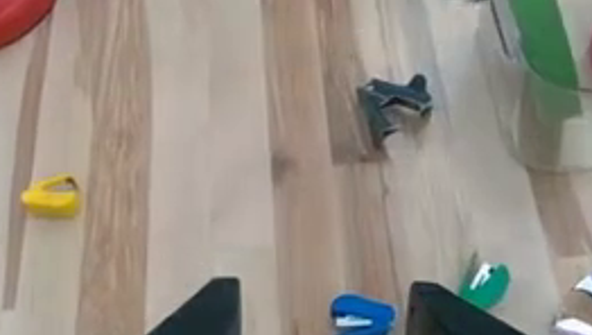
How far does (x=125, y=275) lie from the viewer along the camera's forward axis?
0.490m

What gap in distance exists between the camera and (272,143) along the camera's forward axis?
539 millimetres

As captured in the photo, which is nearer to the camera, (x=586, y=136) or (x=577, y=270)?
(x=577, y=270)

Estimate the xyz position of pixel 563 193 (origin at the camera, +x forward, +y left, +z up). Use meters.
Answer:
(0.503, -0.179, -0.018)

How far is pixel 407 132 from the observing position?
0.536 metres

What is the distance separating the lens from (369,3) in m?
0.604

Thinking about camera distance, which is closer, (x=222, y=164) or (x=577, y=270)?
(x=577, y=270)

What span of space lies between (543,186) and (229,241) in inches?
8.49

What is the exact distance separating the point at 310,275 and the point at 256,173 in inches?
3.45

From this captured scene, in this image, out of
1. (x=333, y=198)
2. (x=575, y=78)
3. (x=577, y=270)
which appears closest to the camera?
(x=575, y=78)

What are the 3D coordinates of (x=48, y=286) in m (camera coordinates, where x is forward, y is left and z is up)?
(0.488, 0.168, -0.081)

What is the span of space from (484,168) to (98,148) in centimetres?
28.1

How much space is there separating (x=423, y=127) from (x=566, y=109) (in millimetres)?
106

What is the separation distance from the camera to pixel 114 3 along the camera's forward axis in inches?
24.56

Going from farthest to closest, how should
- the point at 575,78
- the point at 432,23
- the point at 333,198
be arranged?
the point at 432,23
the point at 333,198
the point at 575,78

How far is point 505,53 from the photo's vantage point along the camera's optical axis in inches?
22.33

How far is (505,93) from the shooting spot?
1.798ft

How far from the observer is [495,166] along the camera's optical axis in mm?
517

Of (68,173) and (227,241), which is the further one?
(68,173)

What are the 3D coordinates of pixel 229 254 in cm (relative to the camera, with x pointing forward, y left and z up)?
(49.3, 4.5, -5.9)

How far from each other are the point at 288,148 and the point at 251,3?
5.82 inches

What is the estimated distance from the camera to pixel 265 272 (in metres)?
0.485

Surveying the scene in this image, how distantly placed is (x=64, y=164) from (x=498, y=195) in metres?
0.312
